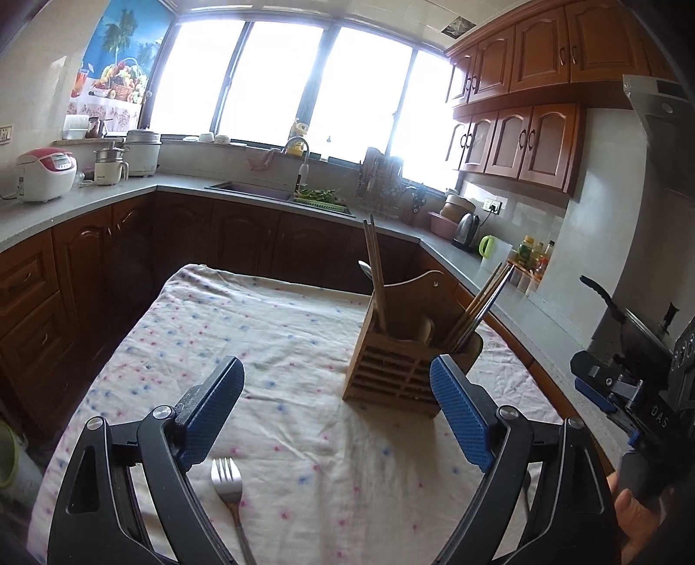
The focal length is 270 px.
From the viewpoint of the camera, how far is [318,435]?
10.68 inches

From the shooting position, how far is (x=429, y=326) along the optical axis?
0.288 metres

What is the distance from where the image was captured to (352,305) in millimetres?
572

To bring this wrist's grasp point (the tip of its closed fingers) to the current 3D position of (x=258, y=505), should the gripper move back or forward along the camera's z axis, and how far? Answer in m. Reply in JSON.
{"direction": "forward", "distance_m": 0.046}

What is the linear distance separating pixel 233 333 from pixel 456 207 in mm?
1587

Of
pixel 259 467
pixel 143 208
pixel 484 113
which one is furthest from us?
pixel 484 113

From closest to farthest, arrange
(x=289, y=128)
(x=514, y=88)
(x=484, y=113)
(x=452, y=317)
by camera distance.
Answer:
(x=452, y=317) → (x=514, y=88) → (x=484, y=113) → (x=289, y=128)

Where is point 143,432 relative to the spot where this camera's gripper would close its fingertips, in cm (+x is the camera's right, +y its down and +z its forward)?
(-5.6, 0.9, -7.5)

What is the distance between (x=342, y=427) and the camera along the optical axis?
289 mm

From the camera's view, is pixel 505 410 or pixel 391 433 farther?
pixel 391 433

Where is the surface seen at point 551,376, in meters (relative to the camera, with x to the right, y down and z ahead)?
(0.495, 0.206, 0.433)

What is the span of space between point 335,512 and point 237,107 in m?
2.215

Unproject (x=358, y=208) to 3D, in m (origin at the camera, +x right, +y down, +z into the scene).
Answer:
(0.150, -0.480, 1.624)

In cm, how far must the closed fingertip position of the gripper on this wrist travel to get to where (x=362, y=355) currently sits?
18.5

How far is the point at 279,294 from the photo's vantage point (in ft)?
1.776

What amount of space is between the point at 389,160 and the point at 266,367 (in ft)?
4.980

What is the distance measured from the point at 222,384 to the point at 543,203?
5.210 ft

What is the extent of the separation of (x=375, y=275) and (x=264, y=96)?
6.440 feet

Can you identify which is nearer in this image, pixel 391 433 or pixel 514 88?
pixel 391 433

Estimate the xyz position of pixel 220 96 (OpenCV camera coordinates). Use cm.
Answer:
(-85.7, -141.6, 151.2)

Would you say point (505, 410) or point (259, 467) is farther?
point (259, 467)

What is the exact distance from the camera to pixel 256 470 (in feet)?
0.692

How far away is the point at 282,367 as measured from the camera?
0.359 metres

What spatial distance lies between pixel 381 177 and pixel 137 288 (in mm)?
1547

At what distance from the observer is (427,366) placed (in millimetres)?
299

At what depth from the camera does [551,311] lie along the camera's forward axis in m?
0.750

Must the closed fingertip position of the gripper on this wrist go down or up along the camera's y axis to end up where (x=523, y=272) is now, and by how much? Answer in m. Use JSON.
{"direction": "up", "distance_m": 0.090}
